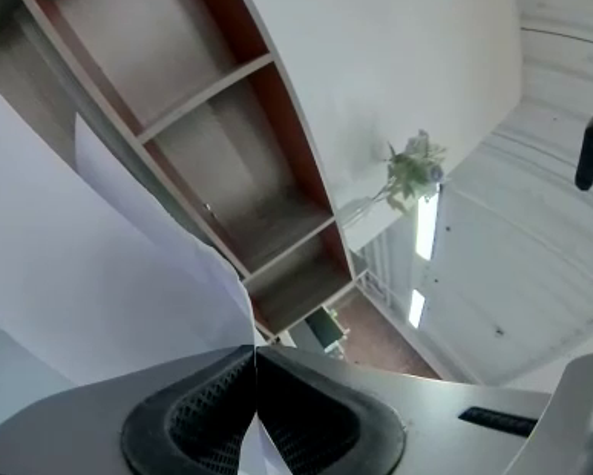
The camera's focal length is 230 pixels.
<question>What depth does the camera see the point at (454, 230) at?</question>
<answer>That's 240.4 cm.</answer>
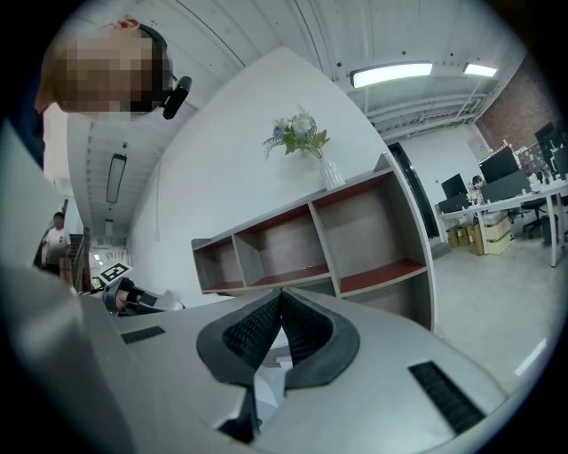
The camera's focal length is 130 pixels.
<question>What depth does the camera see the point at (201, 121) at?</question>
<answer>That's 98.8 cm.</answer>
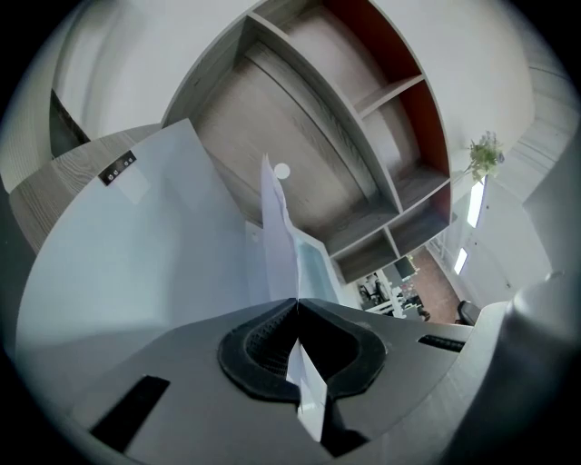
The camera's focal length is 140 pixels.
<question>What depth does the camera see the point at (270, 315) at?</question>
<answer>That's 7.9 cm.</answer>
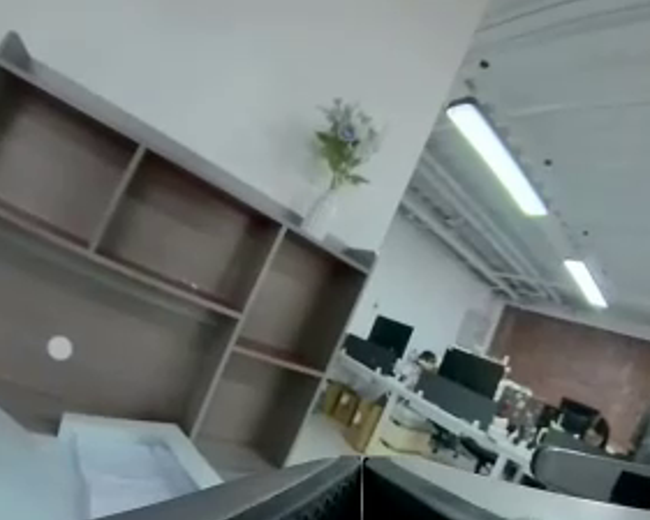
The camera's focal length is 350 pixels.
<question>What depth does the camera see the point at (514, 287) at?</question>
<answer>That's 442.2 cm.</answer>
